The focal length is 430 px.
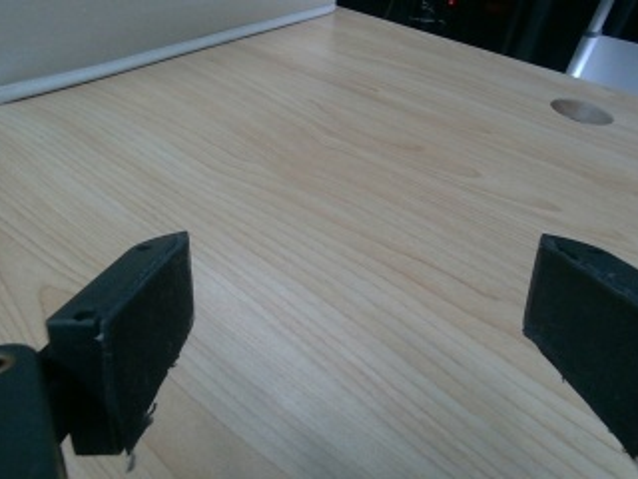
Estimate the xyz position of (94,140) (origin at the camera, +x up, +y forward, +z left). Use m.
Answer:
(0.061, 0.265, 0.138)

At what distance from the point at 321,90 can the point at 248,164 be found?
0.12m

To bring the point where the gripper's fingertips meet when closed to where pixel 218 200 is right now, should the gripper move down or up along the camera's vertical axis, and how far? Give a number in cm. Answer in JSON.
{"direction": "up", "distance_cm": 2.7}

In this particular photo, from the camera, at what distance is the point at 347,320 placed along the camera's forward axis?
0.18 metres

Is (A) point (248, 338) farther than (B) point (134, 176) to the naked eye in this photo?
No

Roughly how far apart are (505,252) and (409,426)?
112 millimetres

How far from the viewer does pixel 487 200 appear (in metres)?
0.25

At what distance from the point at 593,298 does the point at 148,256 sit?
8.3cm

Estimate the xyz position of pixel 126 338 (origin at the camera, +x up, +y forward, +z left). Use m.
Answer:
(-0.016, 0.070, 0.031)

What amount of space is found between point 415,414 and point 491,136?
231 mm

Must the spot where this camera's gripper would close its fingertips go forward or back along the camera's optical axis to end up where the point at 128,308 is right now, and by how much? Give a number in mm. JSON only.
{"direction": "back", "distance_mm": 42}

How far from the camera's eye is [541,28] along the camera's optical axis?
1.72 m

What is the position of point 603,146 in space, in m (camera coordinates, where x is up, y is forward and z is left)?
(0.069, 0.320, -0.210)

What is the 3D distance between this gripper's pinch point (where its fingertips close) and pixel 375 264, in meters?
0.10

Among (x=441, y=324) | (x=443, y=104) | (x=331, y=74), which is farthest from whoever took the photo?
(x=331, y=74)

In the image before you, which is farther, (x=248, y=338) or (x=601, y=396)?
(x=248, y=338)

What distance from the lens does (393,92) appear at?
14.14 inches

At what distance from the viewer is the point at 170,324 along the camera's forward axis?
0.09 metres

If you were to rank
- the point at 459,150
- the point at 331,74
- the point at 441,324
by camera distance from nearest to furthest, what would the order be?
the point at 441,324, the point at 459,150, the point at 331,74

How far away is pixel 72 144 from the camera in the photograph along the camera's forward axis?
259mm

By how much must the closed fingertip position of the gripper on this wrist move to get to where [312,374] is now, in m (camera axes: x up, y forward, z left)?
(-0.043, 0.046, 0.011)

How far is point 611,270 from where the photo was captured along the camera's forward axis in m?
0.08

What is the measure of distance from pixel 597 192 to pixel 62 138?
33.3 centimetres

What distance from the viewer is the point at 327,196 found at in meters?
0.24

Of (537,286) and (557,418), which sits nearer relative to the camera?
(537,286)

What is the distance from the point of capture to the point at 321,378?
0.16 meters

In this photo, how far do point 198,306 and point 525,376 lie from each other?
0.13 m
